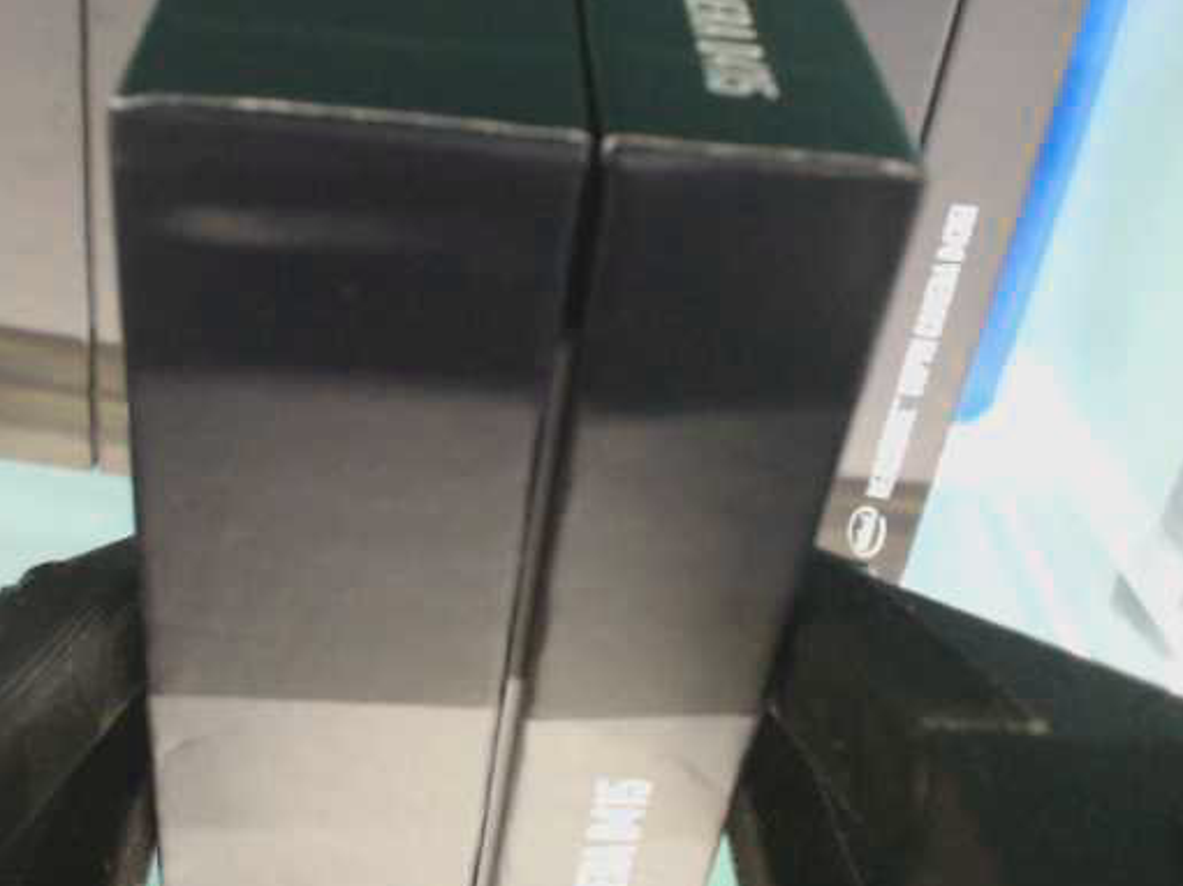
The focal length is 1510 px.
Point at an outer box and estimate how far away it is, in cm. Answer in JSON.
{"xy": [359, 690], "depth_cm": 12.3}
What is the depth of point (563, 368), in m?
0.10
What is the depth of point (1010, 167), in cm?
26.4
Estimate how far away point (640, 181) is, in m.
0.09
